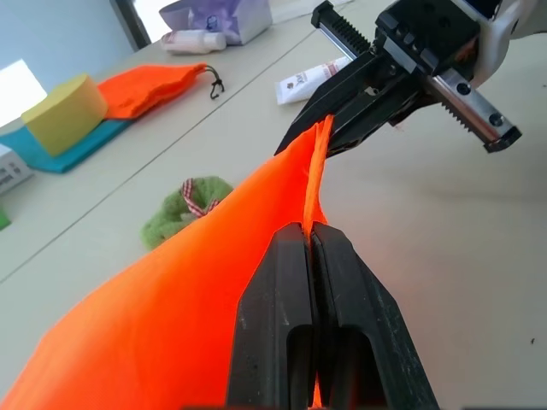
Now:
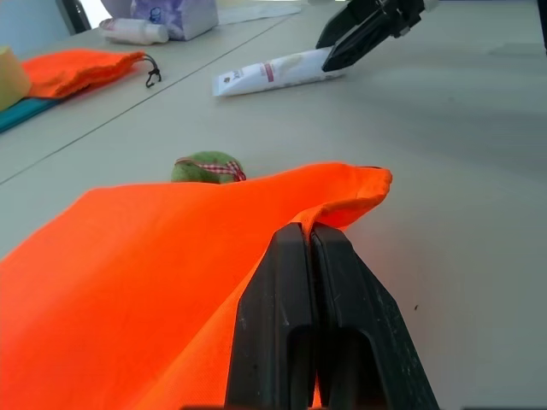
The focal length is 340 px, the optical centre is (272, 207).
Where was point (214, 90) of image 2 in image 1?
[278, 97]
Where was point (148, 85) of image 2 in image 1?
[212, 97]
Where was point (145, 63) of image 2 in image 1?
[207, 74]
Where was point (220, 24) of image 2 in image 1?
[275, 22]
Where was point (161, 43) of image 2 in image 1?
[220, 51]
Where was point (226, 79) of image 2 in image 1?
[290, 85]
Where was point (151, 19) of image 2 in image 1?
[208, 27]
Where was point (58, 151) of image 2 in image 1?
[139, 171]
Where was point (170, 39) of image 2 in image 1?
[228, 45]
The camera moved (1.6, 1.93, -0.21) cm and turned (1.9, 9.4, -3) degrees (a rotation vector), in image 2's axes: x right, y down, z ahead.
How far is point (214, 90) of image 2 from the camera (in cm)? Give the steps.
In image 1: (278, 97)
Lens distortion: small
Without the rotation = (278, 97) rotated by (-1.9, -9.4, 3) degrees = (228, 107)
Shift in y = 107 - 90 = 17 px
Pixels from centre = 107 - 207 = -100 px
Depth = (focal length · move down - pixels from centre · move ahead) / shift = (340 · 1.93 - (-100) · (-0.21)) / 17 = (656.2 - 21) / 17 = 635.2 / 17 = 37.4 cm
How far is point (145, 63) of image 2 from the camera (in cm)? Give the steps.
In image 1: (207, 74)
Lens distortion: small
Without the rotation = (207, 74) rotated by (-1.9, -9.4, 3) degrees = (155, 76)
Shift in y = 76 - 63 = 13 px
Pixels from centre = 76 - 207 = -131 px
Depth = (focal length · move down - pixels from centre · move ahead) / shift = (340 · 1.93 - (-131) · (-0.21)) / 13 = (656.2 - 27.51) / 13 = 628.69 / 13 = 48.4 cm
